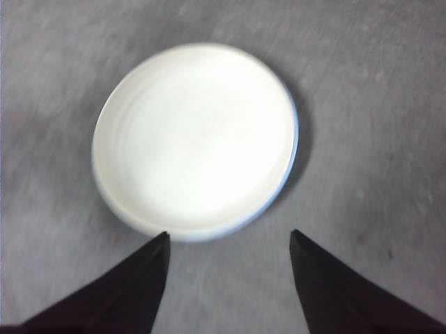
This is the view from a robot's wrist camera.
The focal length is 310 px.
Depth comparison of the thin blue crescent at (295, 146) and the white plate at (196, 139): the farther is the white plate.
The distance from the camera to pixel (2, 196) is 39.6 cm.
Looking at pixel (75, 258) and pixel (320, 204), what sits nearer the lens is pixel (320, 204).
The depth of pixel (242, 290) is 28.2 cm.
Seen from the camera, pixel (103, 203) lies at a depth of 35.3 cm.
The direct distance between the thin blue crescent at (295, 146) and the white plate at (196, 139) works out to 11.0 cm.
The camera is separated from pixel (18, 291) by 35.0 cm.
